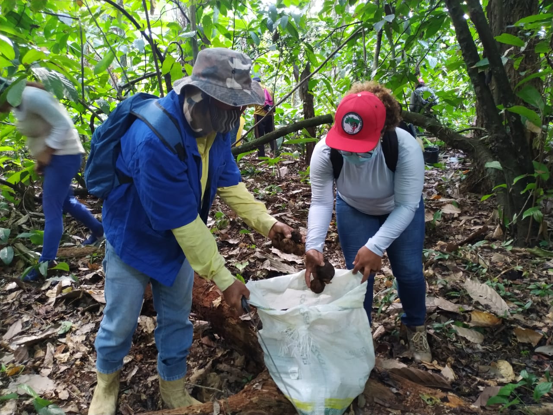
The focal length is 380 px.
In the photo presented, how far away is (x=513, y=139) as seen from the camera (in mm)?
3023

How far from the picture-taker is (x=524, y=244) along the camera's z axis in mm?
3119

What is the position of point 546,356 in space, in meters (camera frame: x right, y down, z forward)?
(1.53, 0.84, 2.16)

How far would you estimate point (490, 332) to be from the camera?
2.39 meters

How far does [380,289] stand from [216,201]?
242 cm

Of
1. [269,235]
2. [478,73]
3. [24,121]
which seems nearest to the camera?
[269,235]

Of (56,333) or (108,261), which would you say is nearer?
(108,261)

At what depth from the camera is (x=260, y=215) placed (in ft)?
6.87

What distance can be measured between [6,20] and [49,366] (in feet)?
7.27

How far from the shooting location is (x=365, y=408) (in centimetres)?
180

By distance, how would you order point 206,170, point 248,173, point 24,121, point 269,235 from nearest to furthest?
point 206,170
point 269,235
point 24,121
point 248,173

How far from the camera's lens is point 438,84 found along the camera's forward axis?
8453 millimetres

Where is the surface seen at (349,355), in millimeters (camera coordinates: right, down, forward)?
(329, 667, 1718)

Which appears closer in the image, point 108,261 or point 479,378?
point 108,261

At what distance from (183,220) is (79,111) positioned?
270 cm

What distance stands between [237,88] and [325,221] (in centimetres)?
91

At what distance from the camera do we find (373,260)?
6.10ft

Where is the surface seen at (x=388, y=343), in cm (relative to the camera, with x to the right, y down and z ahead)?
(70, 85, 239)

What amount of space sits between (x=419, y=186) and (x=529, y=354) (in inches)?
49.5

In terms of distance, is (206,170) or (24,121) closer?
(206,170)

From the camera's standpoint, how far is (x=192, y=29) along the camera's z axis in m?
2.92

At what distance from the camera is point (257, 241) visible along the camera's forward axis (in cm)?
365

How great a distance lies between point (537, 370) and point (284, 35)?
3.52 metres
